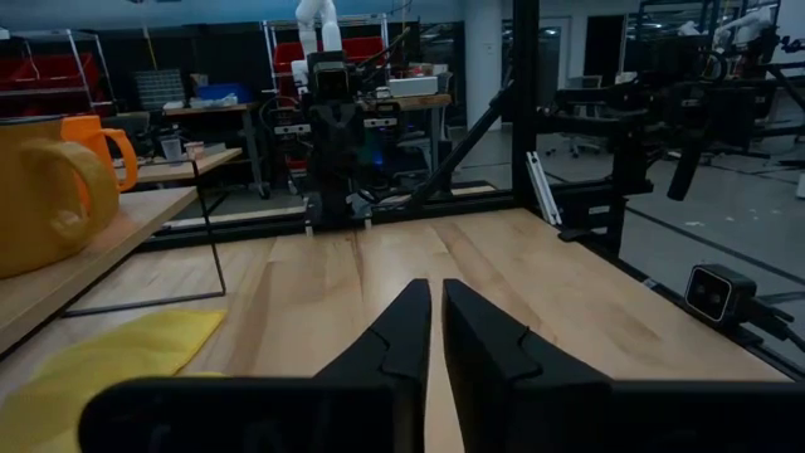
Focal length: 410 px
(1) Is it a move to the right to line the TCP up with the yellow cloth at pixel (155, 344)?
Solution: No.
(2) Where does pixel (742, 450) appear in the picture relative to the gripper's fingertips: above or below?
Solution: Below.
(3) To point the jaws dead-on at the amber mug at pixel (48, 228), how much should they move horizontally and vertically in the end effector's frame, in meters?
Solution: Left by 0.254 meters, down by 0.037 meters.
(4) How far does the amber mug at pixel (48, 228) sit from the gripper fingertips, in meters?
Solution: Approximately 0.304 meters.
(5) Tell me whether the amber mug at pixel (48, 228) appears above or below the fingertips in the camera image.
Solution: Above.
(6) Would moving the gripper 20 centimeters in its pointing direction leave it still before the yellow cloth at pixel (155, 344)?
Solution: Yes.
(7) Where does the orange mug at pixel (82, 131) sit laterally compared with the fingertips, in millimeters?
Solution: Left by 313 millimeters.
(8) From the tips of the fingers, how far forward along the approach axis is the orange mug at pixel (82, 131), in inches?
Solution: Approximately 11.3 inches.
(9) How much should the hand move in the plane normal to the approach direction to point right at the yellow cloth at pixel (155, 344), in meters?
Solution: Left by 0.277 meters, down by 0.204 meters.
